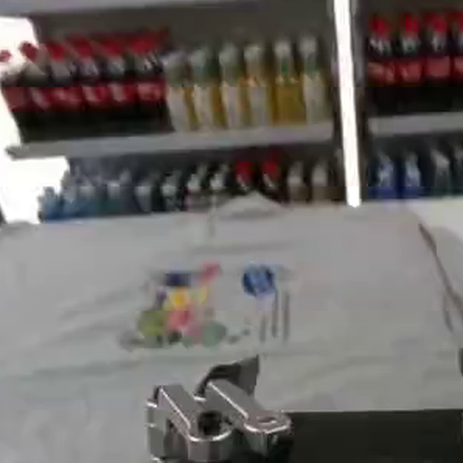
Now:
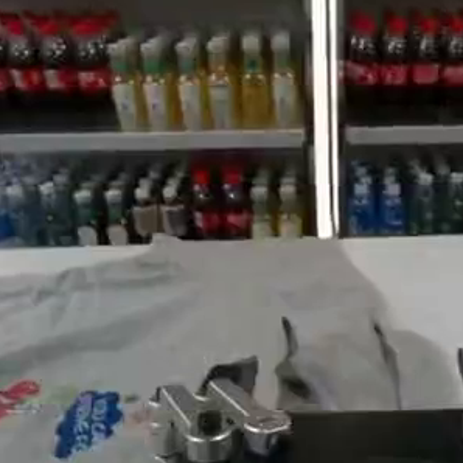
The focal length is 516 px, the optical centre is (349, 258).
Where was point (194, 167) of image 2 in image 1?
[237, 162]
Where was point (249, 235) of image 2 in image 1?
hidden
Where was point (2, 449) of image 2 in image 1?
[131, 329]
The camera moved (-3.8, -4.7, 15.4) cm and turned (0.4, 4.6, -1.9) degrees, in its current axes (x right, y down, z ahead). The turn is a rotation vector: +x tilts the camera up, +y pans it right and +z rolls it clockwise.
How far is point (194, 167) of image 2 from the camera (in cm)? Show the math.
Match in image 1: (237, 162)
Lens distortion: small
Corrected for the turn = (237, 162) rotated by (-0.4, -4.6, 1.9) degrees = (196, 159)
Shift in y = 159 - 167 = -8 px, too small to triangulate
Depth by eye: about 135.1 cm
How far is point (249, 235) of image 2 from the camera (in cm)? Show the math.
Match in image 1: hidden, so can't triangulate
Depth by eye: about 130.6 cm
